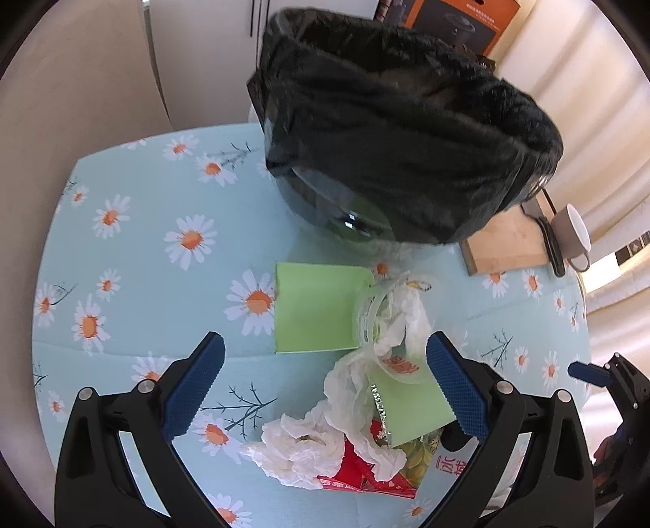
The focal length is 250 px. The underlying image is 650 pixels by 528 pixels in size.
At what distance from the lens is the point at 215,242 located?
0.780ft

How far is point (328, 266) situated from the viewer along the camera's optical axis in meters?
0.21

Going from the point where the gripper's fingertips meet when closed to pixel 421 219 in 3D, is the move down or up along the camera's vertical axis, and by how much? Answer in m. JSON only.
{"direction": "up", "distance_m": 0.059}

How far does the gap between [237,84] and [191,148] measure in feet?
3.37

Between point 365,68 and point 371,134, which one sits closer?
point 371,134

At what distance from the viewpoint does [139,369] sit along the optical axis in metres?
0.17

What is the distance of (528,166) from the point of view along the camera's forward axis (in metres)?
0.10

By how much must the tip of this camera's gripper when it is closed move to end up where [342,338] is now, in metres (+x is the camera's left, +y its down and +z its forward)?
(-0.015, 0.028, 0.073)

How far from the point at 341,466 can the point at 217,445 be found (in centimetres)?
11.0

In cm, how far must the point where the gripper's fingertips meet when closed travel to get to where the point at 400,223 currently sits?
7.4

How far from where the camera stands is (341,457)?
0.493ft

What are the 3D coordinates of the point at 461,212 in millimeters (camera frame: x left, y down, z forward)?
(-74, -28, 119)

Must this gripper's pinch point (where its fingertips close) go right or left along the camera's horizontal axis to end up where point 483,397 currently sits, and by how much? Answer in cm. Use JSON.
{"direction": "right", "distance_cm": 5.1}

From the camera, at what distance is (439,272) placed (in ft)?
0.89

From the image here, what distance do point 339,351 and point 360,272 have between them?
75mm

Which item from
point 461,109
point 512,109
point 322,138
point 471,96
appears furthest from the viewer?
point 461,109

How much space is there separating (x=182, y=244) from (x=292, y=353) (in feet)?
0.51

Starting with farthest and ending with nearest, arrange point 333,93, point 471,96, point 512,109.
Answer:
1. point 471,96
2. point 512,109
3. point 333,93

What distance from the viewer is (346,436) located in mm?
158

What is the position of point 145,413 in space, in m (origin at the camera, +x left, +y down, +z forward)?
(0.051, 0.042, 0.048)

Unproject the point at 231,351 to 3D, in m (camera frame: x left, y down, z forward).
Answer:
(0.082, 0.077, 0.202)

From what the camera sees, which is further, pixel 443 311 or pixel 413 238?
pixel 443 311

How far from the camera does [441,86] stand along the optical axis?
225mm

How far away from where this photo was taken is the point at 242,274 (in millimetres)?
231

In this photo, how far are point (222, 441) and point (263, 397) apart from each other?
6.0 cm

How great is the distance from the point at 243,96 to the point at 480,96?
123.2 centimetres
